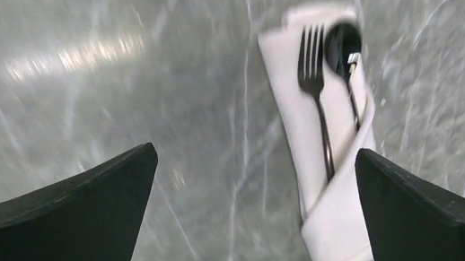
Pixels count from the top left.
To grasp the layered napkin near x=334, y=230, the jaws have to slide right.
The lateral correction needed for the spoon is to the right.
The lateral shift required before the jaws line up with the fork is four centimetres to the right.
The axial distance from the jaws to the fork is fifteen centimetres.
